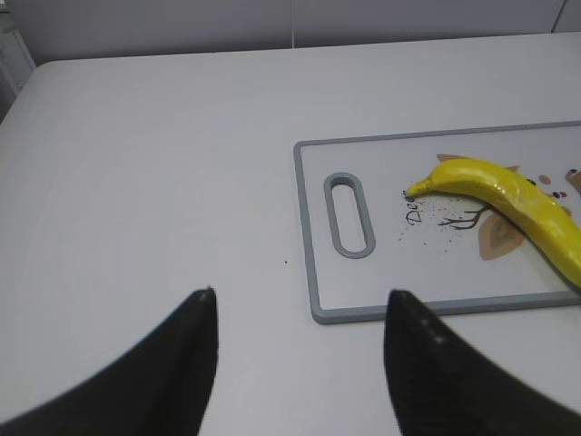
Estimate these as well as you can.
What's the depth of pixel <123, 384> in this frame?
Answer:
0.075 m
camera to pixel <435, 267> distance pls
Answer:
0.405 m
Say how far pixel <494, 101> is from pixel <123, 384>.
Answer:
0.593 m
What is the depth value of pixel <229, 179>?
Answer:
0.499 m
